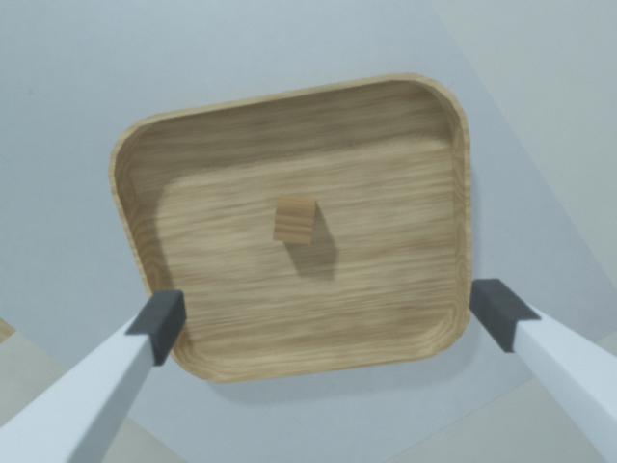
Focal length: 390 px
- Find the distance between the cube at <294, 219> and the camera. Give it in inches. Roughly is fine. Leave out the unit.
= 9
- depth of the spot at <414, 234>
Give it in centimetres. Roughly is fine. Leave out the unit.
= 26
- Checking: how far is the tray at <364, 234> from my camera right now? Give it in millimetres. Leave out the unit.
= 259
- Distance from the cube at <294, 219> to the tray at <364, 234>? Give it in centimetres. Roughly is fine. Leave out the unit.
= 5
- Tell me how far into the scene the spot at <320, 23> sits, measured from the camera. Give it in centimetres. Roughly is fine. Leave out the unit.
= 22
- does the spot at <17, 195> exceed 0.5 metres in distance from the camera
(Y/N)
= N
